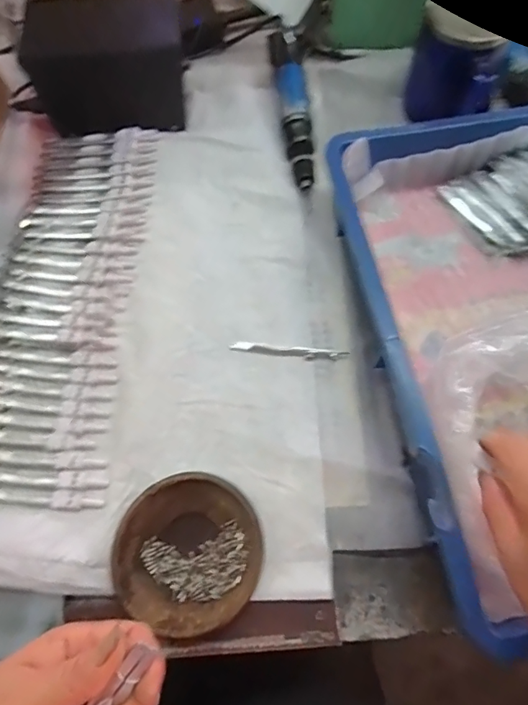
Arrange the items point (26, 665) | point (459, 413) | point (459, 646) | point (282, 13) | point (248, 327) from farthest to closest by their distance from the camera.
point (459, 646), point (282, 13), point (248, 327), point (459, 413), point (26, 665)

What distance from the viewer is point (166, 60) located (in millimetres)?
454

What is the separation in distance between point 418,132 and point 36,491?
476 millimetres

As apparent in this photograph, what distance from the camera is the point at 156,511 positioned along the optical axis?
0.36m

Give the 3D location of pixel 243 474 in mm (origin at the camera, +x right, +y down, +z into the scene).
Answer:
(-17, 102, 378)

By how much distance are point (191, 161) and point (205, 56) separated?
16.1cm

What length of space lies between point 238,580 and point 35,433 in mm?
215

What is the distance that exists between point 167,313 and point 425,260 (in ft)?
0.87

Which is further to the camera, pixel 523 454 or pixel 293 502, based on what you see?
pixel 293 502

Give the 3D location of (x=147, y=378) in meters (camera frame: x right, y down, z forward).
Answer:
(-0.106, 0.023, 0.407)

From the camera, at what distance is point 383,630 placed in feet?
1.11

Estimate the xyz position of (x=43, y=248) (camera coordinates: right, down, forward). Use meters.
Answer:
(-0.225, -0.105, 0.457)

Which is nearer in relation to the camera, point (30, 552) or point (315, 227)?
point (30, 552)

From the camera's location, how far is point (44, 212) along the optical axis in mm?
471

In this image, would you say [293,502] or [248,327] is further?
[248,327]

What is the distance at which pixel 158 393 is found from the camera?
401 mm

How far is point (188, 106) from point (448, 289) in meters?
0.37

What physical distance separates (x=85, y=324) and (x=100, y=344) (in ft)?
0.08

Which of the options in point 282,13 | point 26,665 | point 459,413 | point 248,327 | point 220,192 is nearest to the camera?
point 26,665

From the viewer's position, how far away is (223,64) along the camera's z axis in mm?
555

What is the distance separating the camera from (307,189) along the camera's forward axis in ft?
1.59

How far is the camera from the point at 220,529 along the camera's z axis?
1.170 ft

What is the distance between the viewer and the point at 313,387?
16.04 inches
